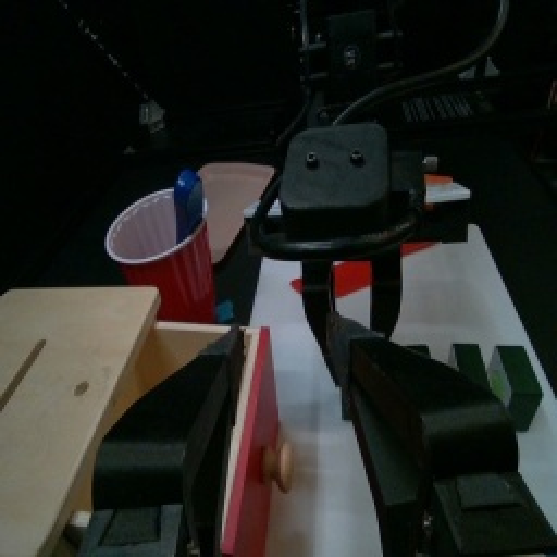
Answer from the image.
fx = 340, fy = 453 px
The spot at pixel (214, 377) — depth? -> Approximately 9.8 centimetres
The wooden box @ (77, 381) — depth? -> Approximately 21.6 centimetres
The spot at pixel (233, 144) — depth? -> Approximately 68.0 centimetres
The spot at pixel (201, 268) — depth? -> Approximately 32.7 centimetres
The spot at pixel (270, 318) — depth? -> Approximately 37.9 centimetres
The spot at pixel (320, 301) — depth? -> Approximately 24.2 centimetres
